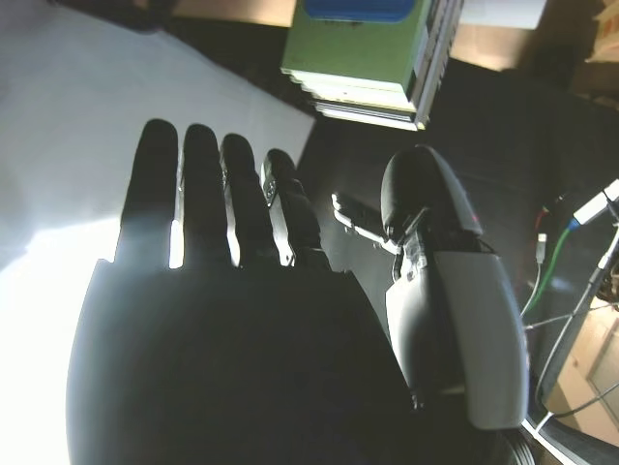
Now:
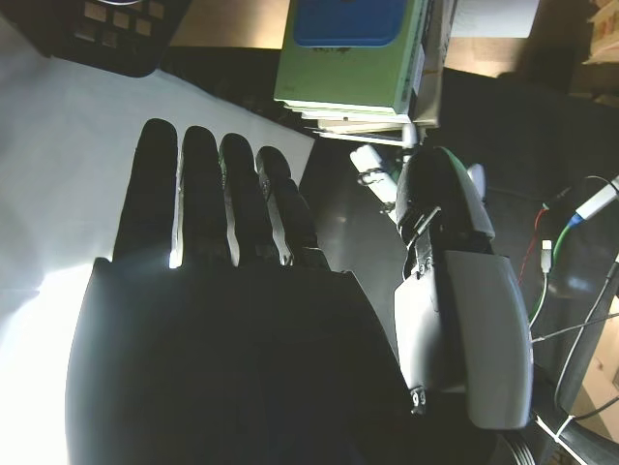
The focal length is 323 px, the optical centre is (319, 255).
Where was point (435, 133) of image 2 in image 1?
[435, 122]
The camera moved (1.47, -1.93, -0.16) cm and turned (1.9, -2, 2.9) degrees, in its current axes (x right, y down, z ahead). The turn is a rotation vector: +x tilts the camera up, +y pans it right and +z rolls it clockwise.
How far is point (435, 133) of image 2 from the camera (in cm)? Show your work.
Match in image 1: (435, 122)
Lens distortion: small
Without the rotation = (435, 122) rotated by (-1.9, 2, -2.9) degrees = (440, 127)
Disparity in y = 127 − 133 = -6 px, too small to triangulate
Depth ≈ 103.4 cm
